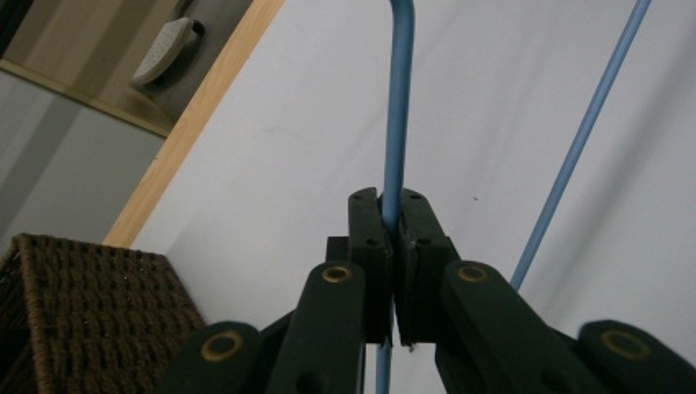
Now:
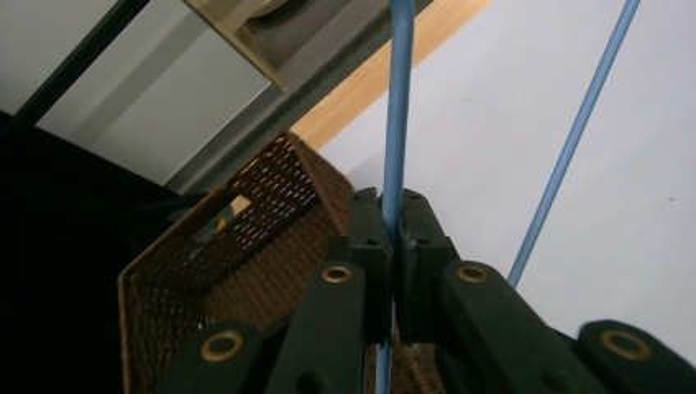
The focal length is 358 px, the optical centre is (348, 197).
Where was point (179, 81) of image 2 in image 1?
[68, 170]
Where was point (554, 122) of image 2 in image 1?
[349, 132]
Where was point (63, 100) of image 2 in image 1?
out of view
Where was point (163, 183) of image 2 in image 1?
hidden
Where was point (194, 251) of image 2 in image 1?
out of view
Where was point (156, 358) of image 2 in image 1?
out of view
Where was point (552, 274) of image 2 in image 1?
hidden
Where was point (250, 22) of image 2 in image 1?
[145, 88]
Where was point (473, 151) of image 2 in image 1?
[279, 190]
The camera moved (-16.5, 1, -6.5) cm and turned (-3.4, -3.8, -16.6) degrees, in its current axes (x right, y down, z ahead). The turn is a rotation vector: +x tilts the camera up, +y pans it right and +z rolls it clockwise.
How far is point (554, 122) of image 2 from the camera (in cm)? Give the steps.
In image 1: (349, 132)
Lens distortion: small
Corrected for the turn = (349, 132) rotated by (3.4, 3.8, 16.6) degrees = (395, 116)
Disparity in x = 395 - 554 = -159 px
Pixels from centre = 395 - 348 = 47 px
Depth = (focal length × move right - pixels from centre × move ahead) / disparity = (358 × (-16.5) - 47 × (-6.5)) / (-159) = (-5907 - (-305.5)) / (-159) = -5601.5 / (-159) = 35.2 cm
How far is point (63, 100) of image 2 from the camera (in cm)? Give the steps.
In image 1: out of view, so can't triangulate
Depth by eye ≈ 112.0 cm
